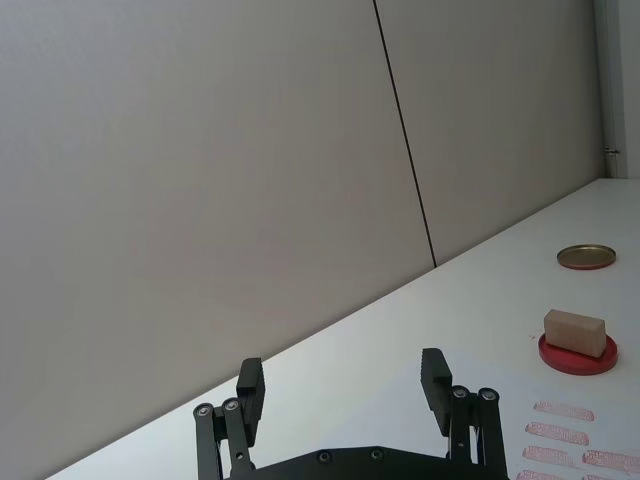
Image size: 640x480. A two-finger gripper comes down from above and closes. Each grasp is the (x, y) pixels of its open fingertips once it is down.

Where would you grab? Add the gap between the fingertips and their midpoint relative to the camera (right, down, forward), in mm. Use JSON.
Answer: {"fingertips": [[533, 333], [621, 354]], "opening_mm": 78, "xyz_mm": [262, 104, 400]}

